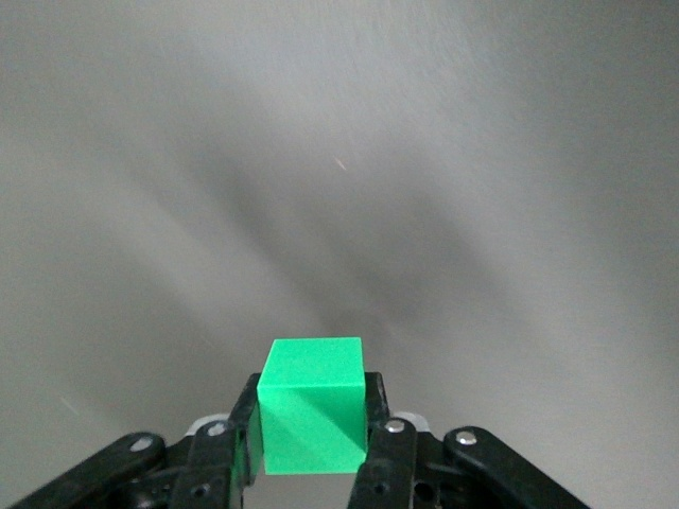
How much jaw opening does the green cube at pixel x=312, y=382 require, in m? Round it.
0.03 m
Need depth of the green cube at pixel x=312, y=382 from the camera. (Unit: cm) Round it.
14 cm
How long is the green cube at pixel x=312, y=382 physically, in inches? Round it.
2 in
